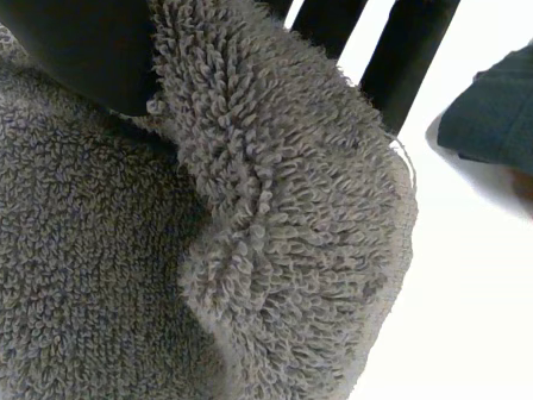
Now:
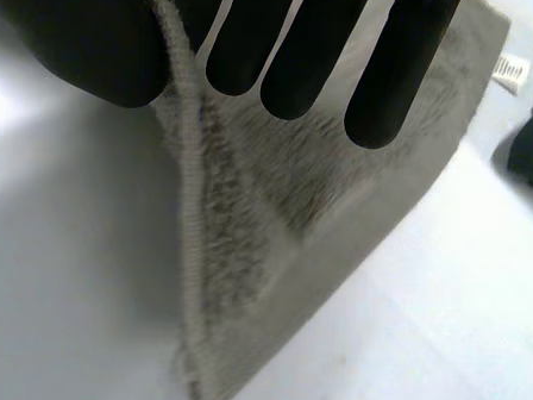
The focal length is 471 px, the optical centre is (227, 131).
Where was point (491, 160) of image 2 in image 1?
[426, 135]
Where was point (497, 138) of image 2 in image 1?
[434, 111]
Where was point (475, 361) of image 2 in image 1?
[390, 328]
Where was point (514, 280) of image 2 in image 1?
[436, 249]
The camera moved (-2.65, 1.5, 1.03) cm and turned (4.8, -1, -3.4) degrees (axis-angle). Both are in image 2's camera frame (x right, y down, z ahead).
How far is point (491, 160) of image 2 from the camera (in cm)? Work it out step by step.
Same point in image 1: (426, 135)
Lens distortion: small
Without the rotation = (426, 135) rotated by (-4.8, 1, 3.4) degrees = (435, 187)
Shift in x = 435 - 491 = -56 px
Pixels from centre = 435 - 227 = 208 px
Depth = (focal length × move right - pixels from centre × move ahead) / shift = (471 × (-2.65) - 208 × 1.03) / (-56) = (-1248.15 - 214.24) / (-56) = -1462.39 / (-56) = 26.1 cm
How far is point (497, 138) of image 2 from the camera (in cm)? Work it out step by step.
Same point in image 1: (434, 111)
Lens distortion: small
Without the rotation = (434, 111) rotated by (-4.8, 1, 3.4) degrees = (444, 163)
Shift in x = 444 - 497 = -53 px
Pixels from centre = 444 - 227 = 217 px
Depth = (focal length × move right - pixels from centre × move ahead) / shift = (471 × (-2.65) - 217 × 1.03) / (-53) = (-1248.15 - 223.51) / (-53) = -1471.66 / (-53) = 27.8 cm
